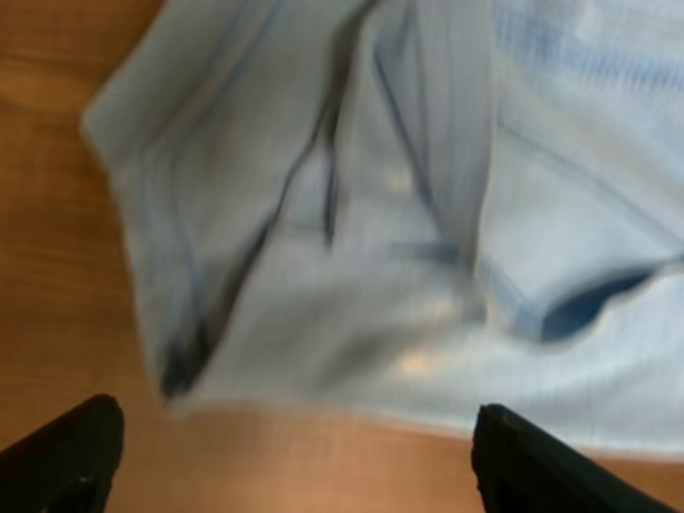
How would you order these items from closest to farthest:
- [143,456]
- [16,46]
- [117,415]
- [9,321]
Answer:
[117,415], [16,46], [9,321], [143,456]

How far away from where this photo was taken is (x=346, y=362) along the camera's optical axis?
15.7 centimetres

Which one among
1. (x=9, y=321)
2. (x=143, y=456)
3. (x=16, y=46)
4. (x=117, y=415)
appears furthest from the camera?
(x=143, y=456)

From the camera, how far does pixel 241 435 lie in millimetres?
165

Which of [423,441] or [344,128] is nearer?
[344,128]

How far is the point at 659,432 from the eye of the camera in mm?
179

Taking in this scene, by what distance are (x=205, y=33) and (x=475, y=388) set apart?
14.0 centimetres

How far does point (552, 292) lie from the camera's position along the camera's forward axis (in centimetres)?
15.4

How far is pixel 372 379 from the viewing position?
160 mm

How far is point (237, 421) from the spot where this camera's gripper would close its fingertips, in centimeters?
7.7

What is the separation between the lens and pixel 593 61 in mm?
129

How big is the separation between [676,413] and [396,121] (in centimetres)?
14.8

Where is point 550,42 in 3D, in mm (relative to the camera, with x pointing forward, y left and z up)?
(126, -55, 57)

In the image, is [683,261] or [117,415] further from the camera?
[683,261]

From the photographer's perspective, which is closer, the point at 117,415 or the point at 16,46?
the point at 117,415

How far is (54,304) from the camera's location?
0.14 metres

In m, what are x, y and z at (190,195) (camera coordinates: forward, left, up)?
(0.132, 0.044, 0.018)

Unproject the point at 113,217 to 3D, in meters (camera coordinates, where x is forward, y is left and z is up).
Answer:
(0.132, 0.068, 0.012)

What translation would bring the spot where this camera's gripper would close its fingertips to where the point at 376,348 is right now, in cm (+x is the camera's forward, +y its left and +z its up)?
(6.1, -2.1, 0.3)

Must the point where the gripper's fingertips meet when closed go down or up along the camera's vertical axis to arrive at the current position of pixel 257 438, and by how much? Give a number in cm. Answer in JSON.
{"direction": "down", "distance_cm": 3.2}

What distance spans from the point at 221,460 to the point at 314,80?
0.14m

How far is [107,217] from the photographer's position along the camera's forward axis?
5.19 inches

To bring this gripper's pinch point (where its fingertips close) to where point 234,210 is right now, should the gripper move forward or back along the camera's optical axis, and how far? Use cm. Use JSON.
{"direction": "forward", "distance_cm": 4.0}

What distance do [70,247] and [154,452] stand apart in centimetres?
8.2

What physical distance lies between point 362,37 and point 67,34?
3.03 inches

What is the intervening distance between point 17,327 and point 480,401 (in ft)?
0.52

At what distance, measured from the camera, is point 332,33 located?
120mm
